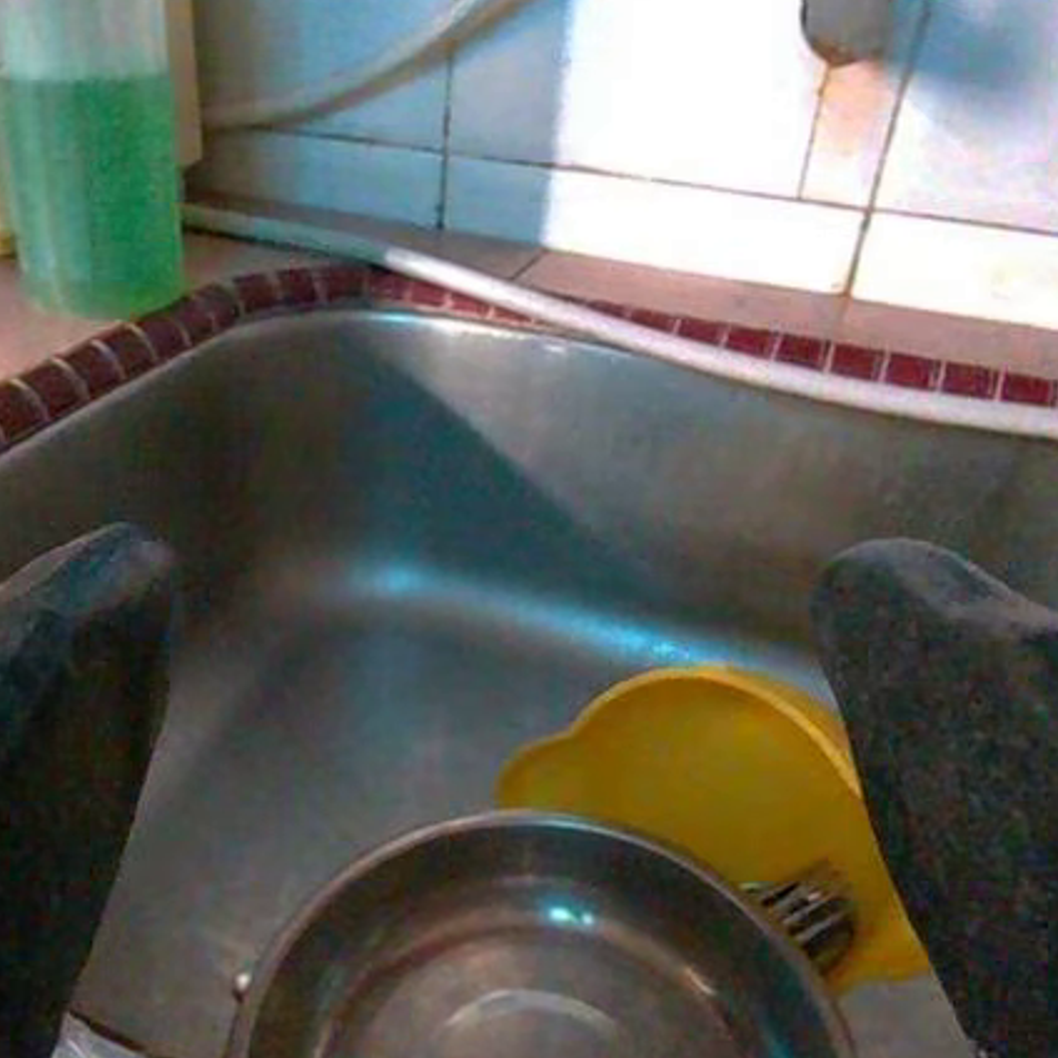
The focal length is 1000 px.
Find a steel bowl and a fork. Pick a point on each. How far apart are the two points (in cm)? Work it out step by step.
Steel bowl: at (535, 971), depth ≈ 32.1 cm
Fork: at (809, 907), depth ≈ 31.1 cm
Difference across the image ≈ 8.8 cm
Depth difference = 32.1 − 31.1 = 1.0 cm
Total distance = √(difference across the image² + depth difference²) = √(8.8² + 1.0²) = 8.9 cm
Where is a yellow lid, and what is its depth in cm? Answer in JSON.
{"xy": [709, 772], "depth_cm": 32.9}
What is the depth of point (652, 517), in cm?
41.6
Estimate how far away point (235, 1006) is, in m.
0.316
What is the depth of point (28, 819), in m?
0.065
